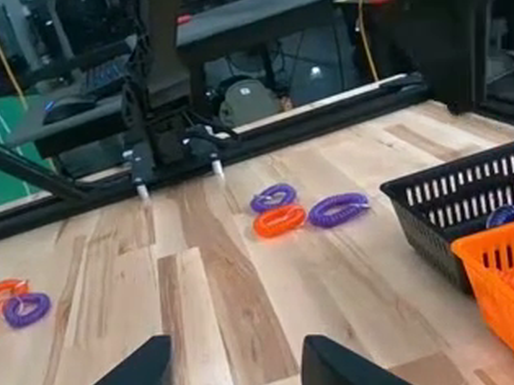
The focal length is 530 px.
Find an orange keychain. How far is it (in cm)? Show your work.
Location: (286, 217)
Endpoints: (256, 229), (304, 213)
Size in pixels = √((304 − 256)² + (229 − 213)²) = 51 px
True size ≈ 5.0 cm
Depth = focal length × true size ÷ size in pixels = 530 × 5.0 ÷ 51 = 52.0 cm
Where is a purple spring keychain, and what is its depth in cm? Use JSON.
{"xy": [340, 207], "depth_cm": 51.3}
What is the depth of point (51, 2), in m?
3.443
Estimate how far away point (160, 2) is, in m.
0.574
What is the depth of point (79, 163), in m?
1.098
